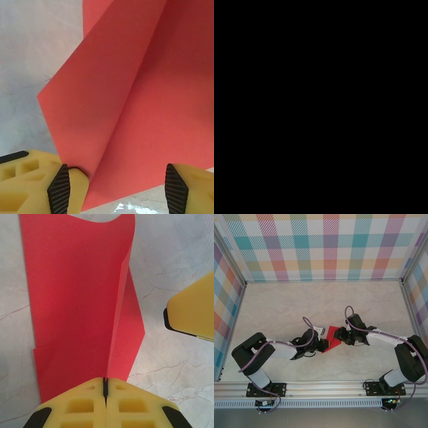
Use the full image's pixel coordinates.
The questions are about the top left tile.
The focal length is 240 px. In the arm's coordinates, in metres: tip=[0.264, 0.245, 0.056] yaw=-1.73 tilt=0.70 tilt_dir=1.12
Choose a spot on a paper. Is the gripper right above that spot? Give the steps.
Paper: pixel (183, 59)
Spot straight below the gripper: (170, 132)
Error right in the image ≈ 0.006 m
Error up in the image ≈ 0.039 m
Image right, in the arm's axes = (cos(yaw), sin(yaw)) = (cos(-1.73), sin(-1.73)) = (-0.159, -0.987)
Image up, in the arm's axes = (-sin(yaw), cos(yaw)) = (0.987, -0.159)
Move = error right × image right + error up × image up = 0.006 × (-0.159, -0.987) + 0.039 × (0.987, -0.159) = (0.038, -0.012) m
Goal = tip + move = (0.264, 0.245) + (0.038, -0.012) = (0.302, 0.233) m
Distance to move = √(0.038² + (-0.012)²) = 0.040 m
Lined up (within 0.02 m)? 0.040 ≥ 0.02, so no
